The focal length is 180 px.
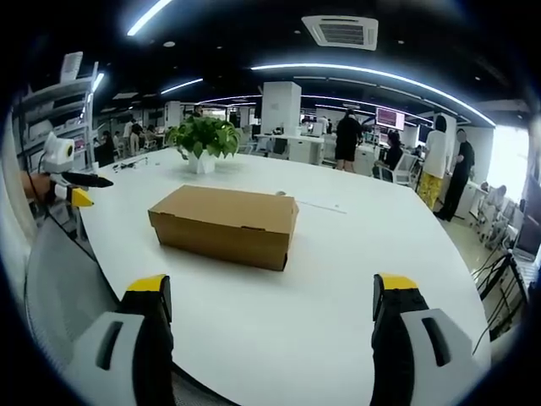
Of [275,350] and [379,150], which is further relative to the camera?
[379,150]

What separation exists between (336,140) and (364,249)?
270.2 cm

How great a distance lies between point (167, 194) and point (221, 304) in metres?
0.52

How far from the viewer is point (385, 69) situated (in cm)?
249.7

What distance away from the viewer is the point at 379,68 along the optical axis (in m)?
2.55

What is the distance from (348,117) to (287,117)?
10.357 feet

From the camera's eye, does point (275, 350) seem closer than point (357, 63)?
Yes

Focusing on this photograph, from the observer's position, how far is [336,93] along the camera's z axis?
508.2cm

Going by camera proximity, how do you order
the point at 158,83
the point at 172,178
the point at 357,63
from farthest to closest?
the point at 158,83 → the point at 357,63 → the point at 172,178

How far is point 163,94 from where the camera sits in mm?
4943

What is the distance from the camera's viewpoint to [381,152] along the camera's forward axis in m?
2.68

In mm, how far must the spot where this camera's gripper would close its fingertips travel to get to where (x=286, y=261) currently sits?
228

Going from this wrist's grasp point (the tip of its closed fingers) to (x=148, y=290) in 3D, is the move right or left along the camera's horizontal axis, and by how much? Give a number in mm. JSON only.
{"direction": "left", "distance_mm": 80}

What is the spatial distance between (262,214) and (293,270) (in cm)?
12.4

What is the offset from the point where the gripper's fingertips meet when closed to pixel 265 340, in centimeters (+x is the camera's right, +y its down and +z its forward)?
(-1.9, 13.8, 6.1)

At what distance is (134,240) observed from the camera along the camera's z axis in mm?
344

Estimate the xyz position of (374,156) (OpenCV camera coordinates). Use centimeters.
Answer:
(176.8, -73.9, 264.3)

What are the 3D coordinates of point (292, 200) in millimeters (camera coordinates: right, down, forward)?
(46, 2, 395)

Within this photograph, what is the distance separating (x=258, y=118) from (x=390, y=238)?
5.99 meters

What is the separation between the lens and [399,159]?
213.8cm

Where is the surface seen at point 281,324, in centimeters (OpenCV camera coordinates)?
(1.4, 18.2, 21.4)

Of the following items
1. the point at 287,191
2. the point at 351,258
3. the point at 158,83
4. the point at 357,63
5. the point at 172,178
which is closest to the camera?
the point at 351,258

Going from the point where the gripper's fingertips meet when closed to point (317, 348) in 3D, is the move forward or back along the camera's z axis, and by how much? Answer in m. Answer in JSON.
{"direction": "forward", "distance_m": 0.045}

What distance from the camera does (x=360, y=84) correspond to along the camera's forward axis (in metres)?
3.92

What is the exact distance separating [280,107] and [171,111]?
3.93 m

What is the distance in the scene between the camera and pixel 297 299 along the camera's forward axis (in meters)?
0.26

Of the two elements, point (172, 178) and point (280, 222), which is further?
point (172, 178)
